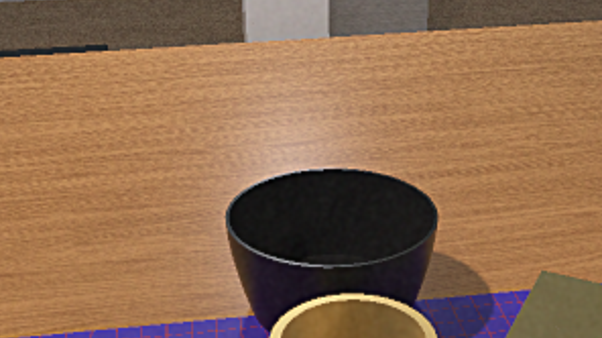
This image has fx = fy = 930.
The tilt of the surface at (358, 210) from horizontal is 78 deg.
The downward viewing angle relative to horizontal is 25 deg.
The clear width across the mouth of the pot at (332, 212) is 4.6 inches.
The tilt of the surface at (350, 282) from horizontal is 84 deg.
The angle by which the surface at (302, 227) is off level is 76 deg.
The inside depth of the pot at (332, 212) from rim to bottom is 2.2 inches.
